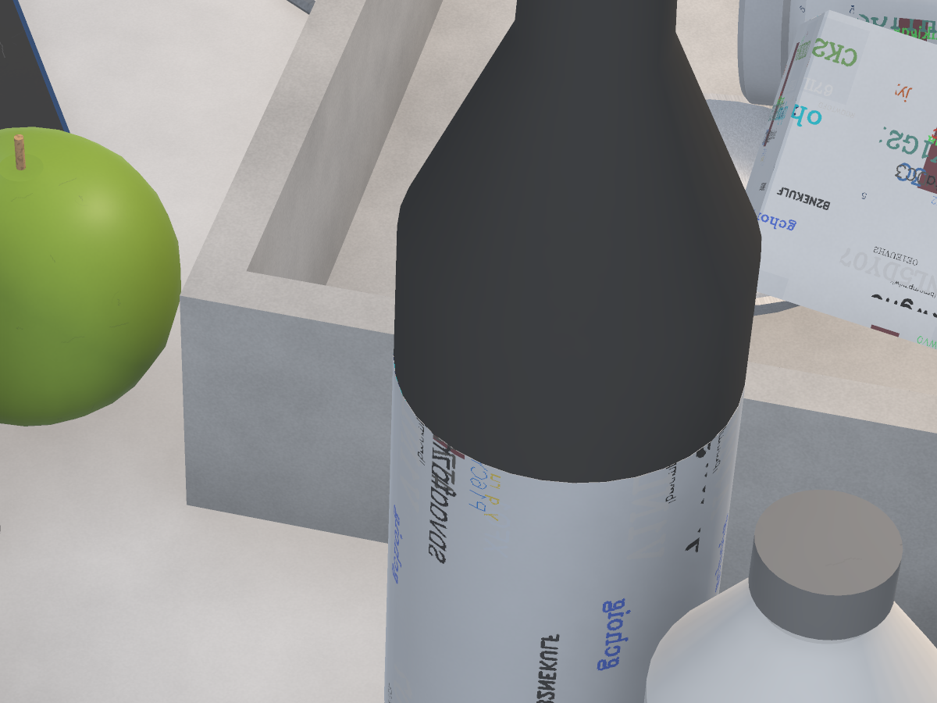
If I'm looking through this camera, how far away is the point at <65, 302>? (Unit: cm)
83.7
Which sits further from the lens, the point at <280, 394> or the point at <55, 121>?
point at <55, 121>
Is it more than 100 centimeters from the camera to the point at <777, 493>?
no
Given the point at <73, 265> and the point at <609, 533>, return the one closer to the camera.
point at <609, 533>
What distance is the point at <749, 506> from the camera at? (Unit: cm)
81.8
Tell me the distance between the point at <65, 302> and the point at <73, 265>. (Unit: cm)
1.0
